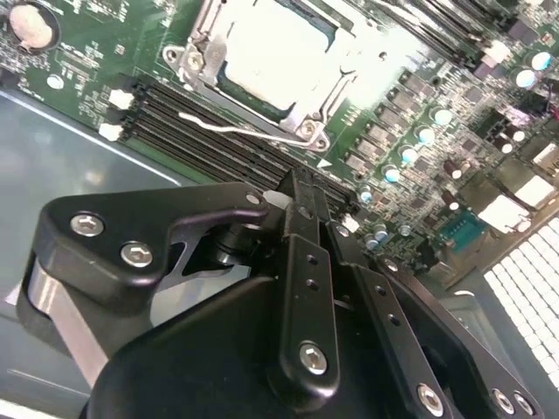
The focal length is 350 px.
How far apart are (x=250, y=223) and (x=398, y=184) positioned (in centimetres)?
13.7

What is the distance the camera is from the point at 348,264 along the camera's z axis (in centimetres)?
10.2

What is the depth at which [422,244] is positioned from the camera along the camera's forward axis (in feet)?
0.773

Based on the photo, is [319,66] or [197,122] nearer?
[319,66]

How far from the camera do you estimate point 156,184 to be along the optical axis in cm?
20.9

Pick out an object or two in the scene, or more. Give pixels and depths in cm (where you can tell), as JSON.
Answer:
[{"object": "cpu cover", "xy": [262, 104], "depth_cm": 18.9}, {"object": "thin wire locking lever", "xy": [229, 127]}]

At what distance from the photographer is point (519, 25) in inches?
5.91

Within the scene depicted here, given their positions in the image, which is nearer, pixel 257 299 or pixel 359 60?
pixel 257 299

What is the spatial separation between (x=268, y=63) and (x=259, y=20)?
0.020m

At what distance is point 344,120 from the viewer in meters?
0.195

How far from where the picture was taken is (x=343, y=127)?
196 millimetres

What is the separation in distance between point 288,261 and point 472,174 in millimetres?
169

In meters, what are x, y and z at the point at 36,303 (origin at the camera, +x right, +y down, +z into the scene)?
(-0.051, 0.020, 0.073)

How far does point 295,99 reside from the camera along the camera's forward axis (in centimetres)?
18.4

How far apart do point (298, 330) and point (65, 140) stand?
196mm

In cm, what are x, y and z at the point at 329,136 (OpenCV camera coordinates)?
(3.0, -4.1, 20.0)

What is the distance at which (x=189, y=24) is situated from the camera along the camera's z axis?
6.80 inches
